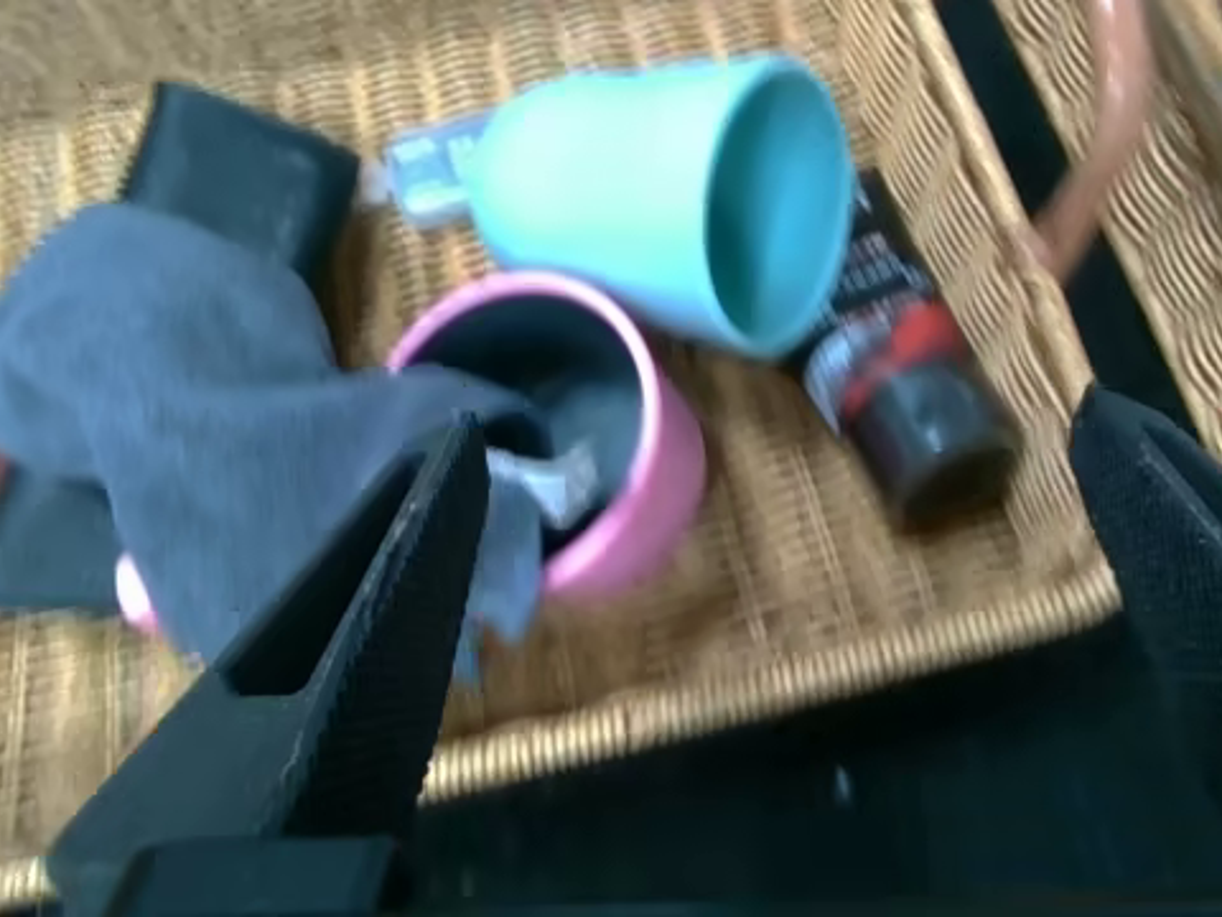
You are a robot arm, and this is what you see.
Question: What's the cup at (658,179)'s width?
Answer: About 2.6 inches

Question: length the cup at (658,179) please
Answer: About 4.3 inches

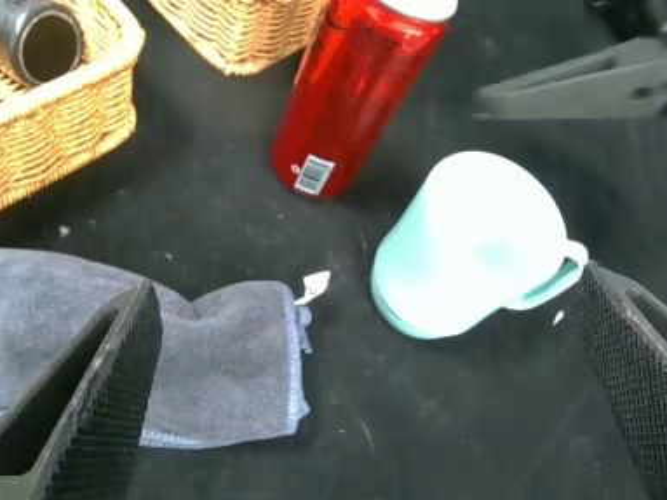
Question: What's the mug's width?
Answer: About 2.9 inches

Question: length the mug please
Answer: About 4.4 inches

